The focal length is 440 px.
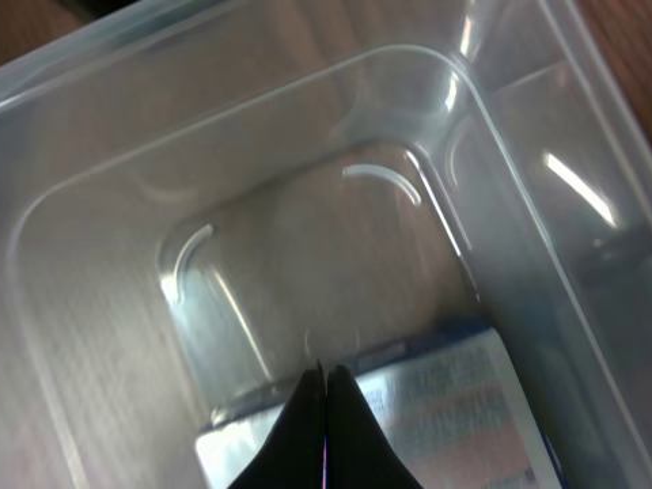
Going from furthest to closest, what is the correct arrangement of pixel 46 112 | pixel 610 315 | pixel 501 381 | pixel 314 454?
pixel 46 112, pixel 610 315, pixel 501 381, pixel 314 454

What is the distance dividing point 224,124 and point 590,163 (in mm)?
140

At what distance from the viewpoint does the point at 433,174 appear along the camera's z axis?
167 millimetres

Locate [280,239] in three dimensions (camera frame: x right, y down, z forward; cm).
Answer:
(-1.7, -0.2, 16.9)

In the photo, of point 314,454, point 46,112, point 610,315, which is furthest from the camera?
point 46,112

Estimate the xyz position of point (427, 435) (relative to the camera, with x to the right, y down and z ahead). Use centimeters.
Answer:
(3.0, 5.6, 13.0)

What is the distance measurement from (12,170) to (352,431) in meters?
0.182

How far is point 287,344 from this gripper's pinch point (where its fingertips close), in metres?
0.073

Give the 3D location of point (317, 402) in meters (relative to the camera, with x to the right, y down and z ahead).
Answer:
(-0.002, 0.030, 0.083)

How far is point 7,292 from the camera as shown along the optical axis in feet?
0.576

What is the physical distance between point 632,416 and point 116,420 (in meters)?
0.191

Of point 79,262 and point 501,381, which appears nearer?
point 501,381

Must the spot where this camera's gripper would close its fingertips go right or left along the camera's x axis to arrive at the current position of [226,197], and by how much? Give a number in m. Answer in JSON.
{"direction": "left", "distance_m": 0.038}

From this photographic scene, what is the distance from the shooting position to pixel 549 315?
0.527 feet

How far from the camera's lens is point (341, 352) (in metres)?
0.165

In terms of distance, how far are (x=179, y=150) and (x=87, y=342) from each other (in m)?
0.084

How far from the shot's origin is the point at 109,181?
0.176 meters

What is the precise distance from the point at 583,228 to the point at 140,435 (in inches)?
7.25

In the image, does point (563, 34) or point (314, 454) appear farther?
point (563, 34)

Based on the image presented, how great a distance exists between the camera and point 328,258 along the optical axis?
0.550ft

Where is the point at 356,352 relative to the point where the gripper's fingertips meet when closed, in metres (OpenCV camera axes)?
(0.012, 0.006, 0.070)

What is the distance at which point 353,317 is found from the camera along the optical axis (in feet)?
0.544

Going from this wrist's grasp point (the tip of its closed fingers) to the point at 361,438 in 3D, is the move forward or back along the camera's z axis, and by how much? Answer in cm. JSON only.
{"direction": "back", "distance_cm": 2.8}

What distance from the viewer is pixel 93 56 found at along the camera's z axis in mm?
179

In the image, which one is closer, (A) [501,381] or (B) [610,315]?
(A) [501,381]

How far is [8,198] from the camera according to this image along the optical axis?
0.584 feet
